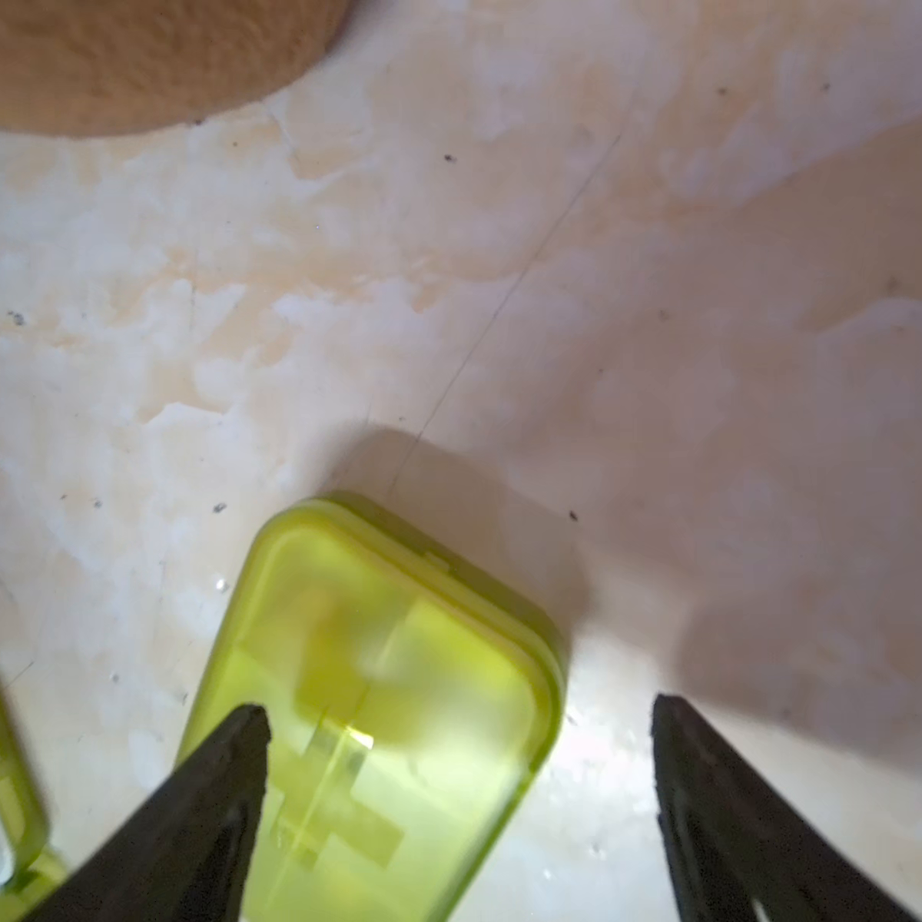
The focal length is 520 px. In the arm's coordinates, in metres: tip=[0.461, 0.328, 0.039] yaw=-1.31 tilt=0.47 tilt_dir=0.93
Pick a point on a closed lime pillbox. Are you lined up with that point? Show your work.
Closed lime pillbox: at (379, 639)
Going straight down, the gripper lands at: (454, 746)
Offset right in the picture ≈ -0.014 m
Offset up in the picture ≈ 0.017 m
Picture right, in the arm's axes = (cos(yaw), sin(yaw)) = (cos(-1.31), sin(-1.31)) = (0.258, -0.966)
Picture up, in the arm's axes = (-sin(yaw), cos(yaw)) = (0.966, 0.258)
Move = offset right · picture right + offset up · picture up = -0.014 · (0.258, -0.966) + 0.017 · (0.966, 0.258) = (0.013, 0.018) m
Target = tip + move = (0.461, 0.328) + (0.013, 0.018) = (0.474, 0.346) m
Length of the move = √(0.013² + 0.018²) = 0.022 m
Lined up (within 0.02 m)? 0.022 ≥ 0.02, so no
